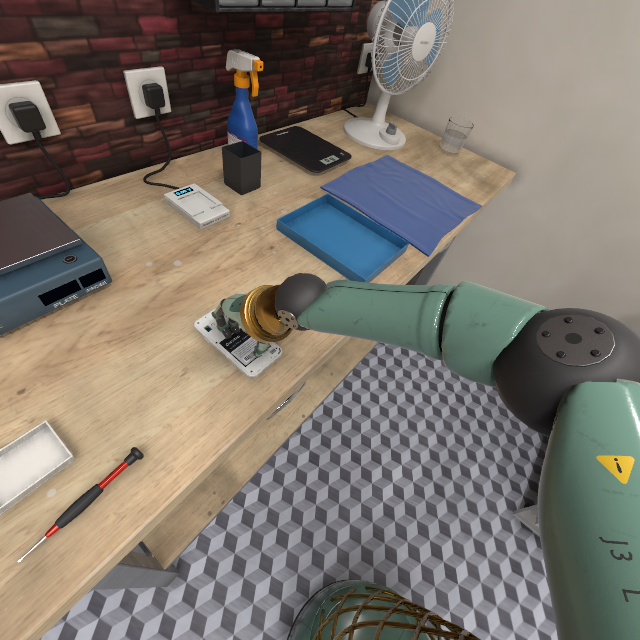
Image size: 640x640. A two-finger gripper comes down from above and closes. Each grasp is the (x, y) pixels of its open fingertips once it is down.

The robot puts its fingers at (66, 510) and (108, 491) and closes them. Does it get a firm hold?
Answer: No

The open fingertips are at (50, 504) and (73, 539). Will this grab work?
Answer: Yes

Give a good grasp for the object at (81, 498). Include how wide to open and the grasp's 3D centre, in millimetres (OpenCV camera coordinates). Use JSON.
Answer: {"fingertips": [[78, 489], [97, 512]], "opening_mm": 36, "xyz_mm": [-249, 194, 354]}

